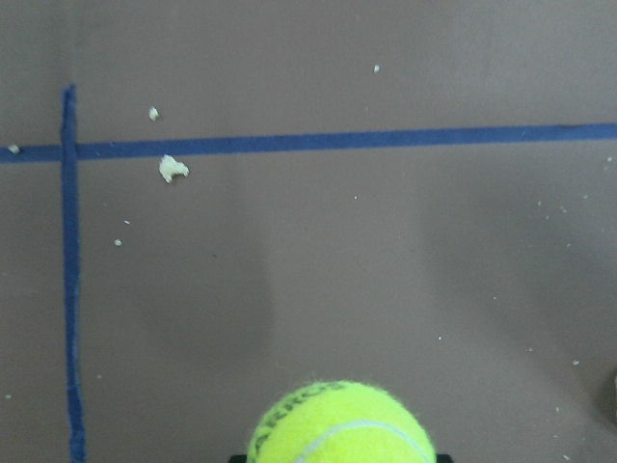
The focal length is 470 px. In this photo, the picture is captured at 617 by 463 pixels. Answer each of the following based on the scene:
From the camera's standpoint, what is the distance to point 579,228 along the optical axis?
10.64 inches

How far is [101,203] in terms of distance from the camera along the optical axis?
10.31 inches

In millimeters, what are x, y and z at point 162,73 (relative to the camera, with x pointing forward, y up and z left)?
(267, 90, 107)

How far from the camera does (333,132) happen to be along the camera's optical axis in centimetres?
26.7

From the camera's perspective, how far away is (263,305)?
261 millimetres

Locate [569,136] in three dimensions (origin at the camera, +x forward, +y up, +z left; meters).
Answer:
(0.272, 0.055, -0.127)

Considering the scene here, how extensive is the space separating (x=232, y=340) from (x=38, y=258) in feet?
0.390

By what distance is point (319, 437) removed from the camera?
148 millimetres

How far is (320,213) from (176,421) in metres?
0.138

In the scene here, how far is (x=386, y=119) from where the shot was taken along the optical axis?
0.881 ft

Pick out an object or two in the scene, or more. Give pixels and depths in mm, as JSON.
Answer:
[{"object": "held ball", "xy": [338, 426], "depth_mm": 151}]

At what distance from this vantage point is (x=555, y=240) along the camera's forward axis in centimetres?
26.9

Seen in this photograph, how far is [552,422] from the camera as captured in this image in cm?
26.5

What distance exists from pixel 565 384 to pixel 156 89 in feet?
0.937

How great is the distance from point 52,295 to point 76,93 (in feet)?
0.376
